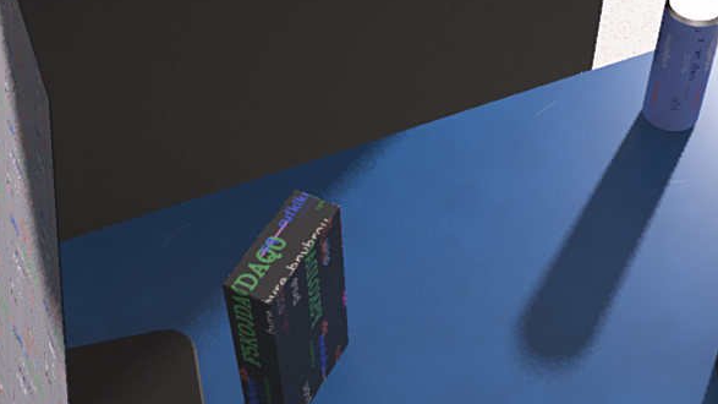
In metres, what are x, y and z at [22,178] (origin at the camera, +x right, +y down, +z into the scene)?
(-0.212, -0.015, 0.735)

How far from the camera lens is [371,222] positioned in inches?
38.99

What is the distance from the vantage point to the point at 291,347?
79.2cm

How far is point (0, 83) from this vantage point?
718 mm

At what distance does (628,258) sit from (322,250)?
307 mm

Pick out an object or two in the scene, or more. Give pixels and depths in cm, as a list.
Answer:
- can (683, 58): 98.2 cm
- box (289, 310): 76.4 cm

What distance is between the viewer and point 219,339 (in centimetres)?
91.4

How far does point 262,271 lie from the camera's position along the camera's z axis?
748mm

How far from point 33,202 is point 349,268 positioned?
289 mm

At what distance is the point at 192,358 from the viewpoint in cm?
89.1

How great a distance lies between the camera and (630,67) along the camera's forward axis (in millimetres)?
1113

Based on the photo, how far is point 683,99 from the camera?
101.7cm

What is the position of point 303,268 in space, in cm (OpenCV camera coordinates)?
(-3.6, 4.4, 76.2)
